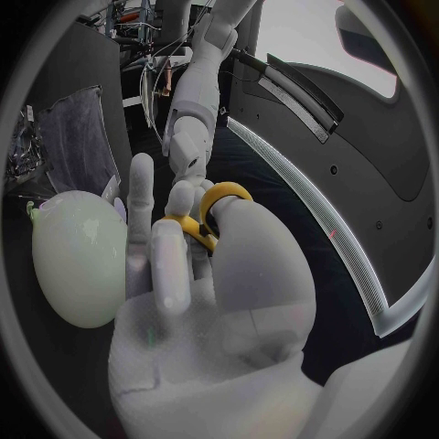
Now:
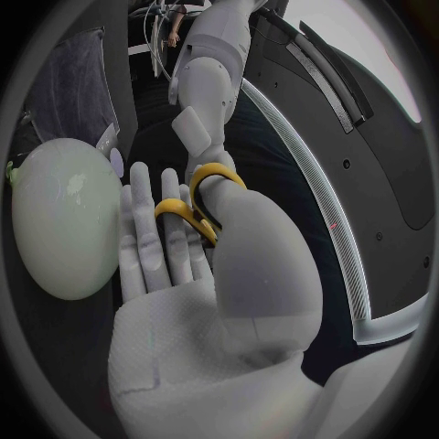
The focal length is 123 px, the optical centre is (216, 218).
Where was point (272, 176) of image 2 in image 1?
[265, 202]
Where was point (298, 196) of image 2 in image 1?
[293, 214]
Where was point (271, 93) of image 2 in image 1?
[254, 125]
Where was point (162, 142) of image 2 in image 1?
[159, 188]
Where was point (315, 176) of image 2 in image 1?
[306, 191]
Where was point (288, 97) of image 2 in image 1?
[270, 124]
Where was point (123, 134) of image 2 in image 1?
[124, 184]
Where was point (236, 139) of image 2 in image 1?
[227, 175]
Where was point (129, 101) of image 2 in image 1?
[127, 153]
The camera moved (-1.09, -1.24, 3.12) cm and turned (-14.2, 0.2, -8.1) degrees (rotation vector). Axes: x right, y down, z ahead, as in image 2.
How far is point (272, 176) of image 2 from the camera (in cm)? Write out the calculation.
Same point in image 1: (265, 202)
Lens distortion: too large to triangulate
Depth by eye ≈ 108.2 cm
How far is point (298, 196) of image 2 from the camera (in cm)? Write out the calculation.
Same point in image 1: (293, 214)
Lens distortion: too large to triangulate
Depth by eye ≈ 107.8 cm
